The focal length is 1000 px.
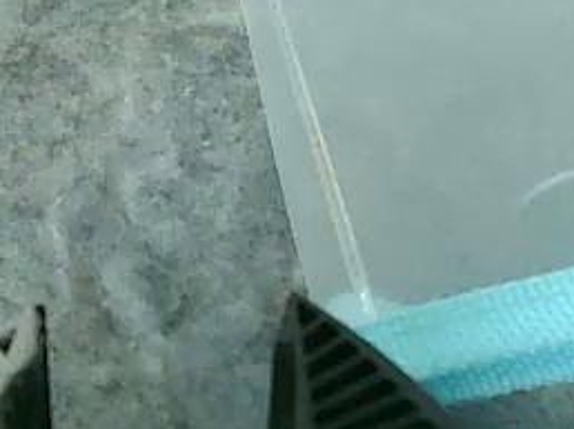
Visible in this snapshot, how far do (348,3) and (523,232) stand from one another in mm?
53

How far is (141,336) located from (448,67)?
2.73 inches

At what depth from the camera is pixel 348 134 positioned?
17.0cm

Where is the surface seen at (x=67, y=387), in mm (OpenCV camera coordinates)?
(-34, 27, 154)

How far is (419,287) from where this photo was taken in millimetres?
164

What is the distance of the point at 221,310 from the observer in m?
0.156

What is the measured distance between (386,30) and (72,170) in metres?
0.059

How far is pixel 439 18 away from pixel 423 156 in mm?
25

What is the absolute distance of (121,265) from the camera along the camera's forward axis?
6.28 inches

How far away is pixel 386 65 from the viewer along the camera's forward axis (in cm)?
17.4

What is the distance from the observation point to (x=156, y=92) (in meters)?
0.168

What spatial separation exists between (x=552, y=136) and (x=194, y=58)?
2.32 inches

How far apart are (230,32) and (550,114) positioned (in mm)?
55

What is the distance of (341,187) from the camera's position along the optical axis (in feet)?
0.551

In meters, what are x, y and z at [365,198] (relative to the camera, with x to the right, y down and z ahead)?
(0.013, -0.003, 0.168)

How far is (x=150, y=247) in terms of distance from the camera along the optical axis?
0.525ft

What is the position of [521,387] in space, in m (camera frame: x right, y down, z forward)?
(0.033, 0.024, 0.149)

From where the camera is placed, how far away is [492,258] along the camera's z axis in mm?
149
